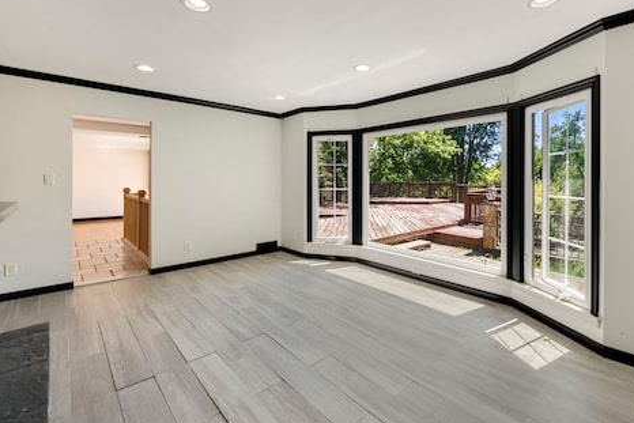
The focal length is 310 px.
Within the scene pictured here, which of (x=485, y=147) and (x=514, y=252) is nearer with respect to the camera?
(x=514, y=252)

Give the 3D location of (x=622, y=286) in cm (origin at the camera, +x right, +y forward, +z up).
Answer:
(210, 197, -50)

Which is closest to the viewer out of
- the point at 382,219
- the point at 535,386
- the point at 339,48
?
the point at 535,386

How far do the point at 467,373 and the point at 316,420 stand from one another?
103cm

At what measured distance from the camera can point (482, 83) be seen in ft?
9.86

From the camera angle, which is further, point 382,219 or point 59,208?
point 382,219

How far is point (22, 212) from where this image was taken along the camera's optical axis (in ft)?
11.6

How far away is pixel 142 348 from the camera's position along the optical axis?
2.54 meters

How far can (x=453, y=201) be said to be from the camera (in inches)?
281

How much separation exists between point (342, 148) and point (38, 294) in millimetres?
3951

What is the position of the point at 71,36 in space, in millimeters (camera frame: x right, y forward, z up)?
(-1911, 2530, 1402)

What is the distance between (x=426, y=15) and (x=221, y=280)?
3558 mm

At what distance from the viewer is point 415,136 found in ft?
27.1

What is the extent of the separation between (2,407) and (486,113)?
4213 mm

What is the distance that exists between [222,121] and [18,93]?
209 centimetres

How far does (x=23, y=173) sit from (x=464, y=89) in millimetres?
4758

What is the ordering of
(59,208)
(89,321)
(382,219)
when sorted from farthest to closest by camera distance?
(382,219) → (59,208) → (89,321)

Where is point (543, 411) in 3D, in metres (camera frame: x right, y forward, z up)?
(1.25, 1.68, -1.08)

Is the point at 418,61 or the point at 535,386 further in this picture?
the point at 418,61

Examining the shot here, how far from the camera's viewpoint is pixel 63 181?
371 centimetres

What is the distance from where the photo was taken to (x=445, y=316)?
2850mm

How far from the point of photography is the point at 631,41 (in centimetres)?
176

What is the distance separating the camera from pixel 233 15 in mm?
2075
